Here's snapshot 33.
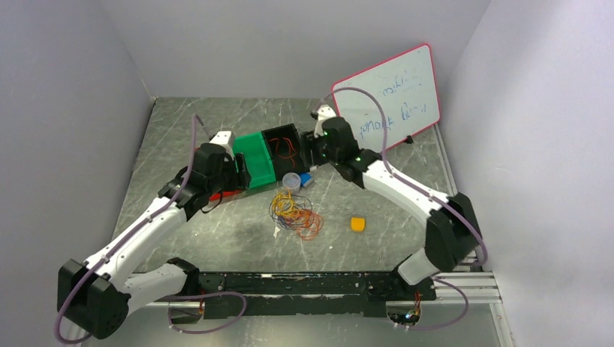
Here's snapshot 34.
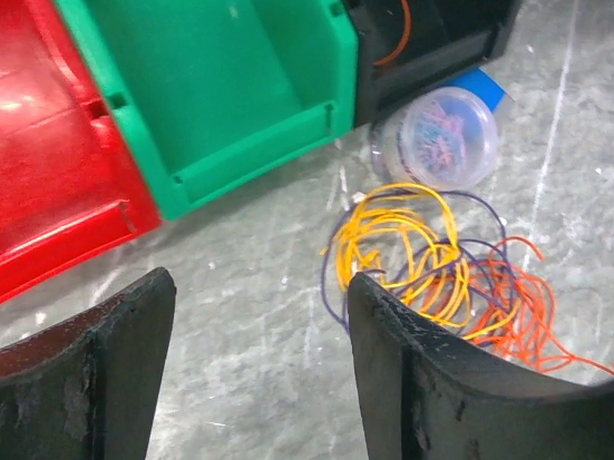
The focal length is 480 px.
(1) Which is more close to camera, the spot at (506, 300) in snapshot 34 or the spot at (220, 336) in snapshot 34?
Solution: Pretty sure it's the spot at (220, 336) in snapshot 34.
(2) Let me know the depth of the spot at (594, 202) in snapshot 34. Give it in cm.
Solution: Depth: 38.0 centimeters.
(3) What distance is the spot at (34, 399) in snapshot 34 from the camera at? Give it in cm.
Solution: The spot at (34, 399) in snapshot 34 sits about 6.2 centimeters away.
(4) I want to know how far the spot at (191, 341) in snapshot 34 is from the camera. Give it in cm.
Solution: It's about 28.8 centimeters away.
